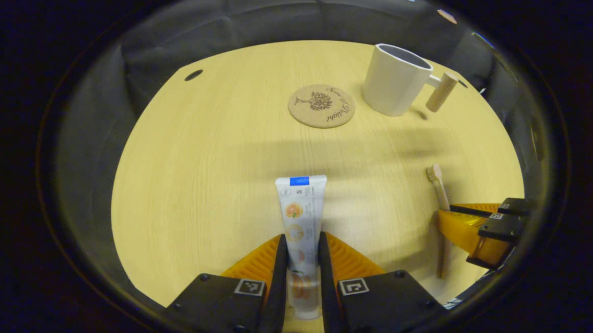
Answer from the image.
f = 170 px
If I drew a straight line from the toothpaste at (300,211) to the worktop at (200,149), how long would it be? Answer in a sentence. My estimate is 178mm.
how far is it pixel (347,235) to pixel (213,168)
Answer in a sentence. That's roughly 175mm.
Let me know the depth of the worktop at (200,149). Answer in a sentence. That's 199mm.
how far away is pixel (213,168) from the camera in this shot
Tell me briefly. Approximately 184mm.
Estimate depth: the toothpaste at (300,211). Answer in a sentence. The depth is 104mm.
Measured from the camera, is pixel (313,229) farther than pixel (228,186)? (yes/no) no
